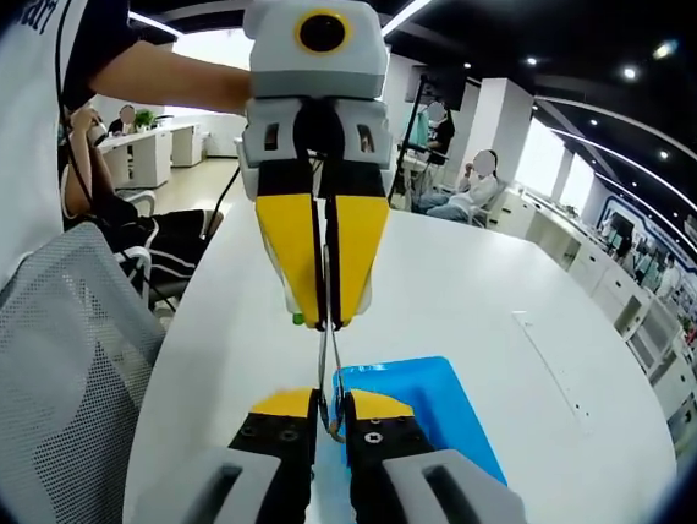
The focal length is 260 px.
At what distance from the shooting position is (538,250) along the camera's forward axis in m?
0.877

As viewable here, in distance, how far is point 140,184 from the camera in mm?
2361

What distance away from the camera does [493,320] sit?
40.2 centimetres

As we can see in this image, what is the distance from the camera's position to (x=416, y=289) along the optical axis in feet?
1.418

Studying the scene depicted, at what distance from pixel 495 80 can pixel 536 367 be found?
14.533ft

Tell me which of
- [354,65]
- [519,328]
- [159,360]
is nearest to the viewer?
[354,65]

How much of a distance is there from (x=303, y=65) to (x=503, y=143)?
14.185 feet

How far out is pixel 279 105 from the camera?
0.408ft

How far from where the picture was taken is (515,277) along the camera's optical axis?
582mm

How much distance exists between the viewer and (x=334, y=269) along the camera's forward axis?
0.090m

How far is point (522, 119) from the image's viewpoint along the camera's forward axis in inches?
116.91

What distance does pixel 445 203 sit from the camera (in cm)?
212.5

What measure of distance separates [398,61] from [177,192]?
12.257 ft

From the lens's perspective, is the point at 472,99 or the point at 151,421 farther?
the point at 472,99

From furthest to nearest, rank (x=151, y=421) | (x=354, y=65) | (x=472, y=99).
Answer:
(x=472, y=99) → (x=151, y=421) → (x=354, y=65)

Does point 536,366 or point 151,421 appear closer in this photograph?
point 151,421

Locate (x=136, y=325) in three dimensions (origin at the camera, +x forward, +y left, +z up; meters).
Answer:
(0.207, 0.232, -0.067)

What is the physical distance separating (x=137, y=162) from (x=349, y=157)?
11.537ft

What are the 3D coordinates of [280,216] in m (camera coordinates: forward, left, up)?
(0.090, 0.024, 0.017)

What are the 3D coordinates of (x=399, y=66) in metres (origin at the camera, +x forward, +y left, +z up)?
(3.222, -0.858, 3.127)

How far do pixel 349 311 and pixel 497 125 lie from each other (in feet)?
14.006

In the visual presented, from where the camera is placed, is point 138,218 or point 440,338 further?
point 138,218

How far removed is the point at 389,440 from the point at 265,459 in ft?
0.130
